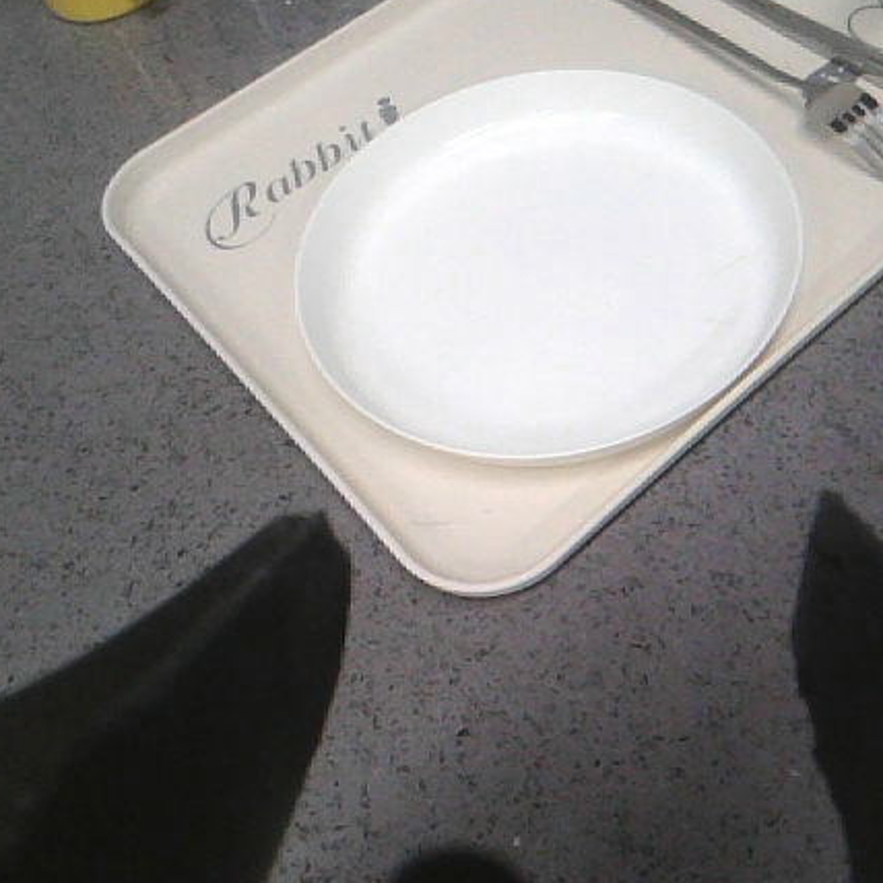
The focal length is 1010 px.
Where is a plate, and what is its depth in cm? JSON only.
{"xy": [549, 265], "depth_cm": 38.0}
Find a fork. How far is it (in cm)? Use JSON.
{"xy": [842, 114], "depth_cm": 39.1}
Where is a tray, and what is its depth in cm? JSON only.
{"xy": [209, 207], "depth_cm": 42.5}
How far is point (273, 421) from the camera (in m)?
0.359
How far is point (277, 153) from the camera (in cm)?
43.9
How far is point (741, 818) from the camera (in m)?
0.269
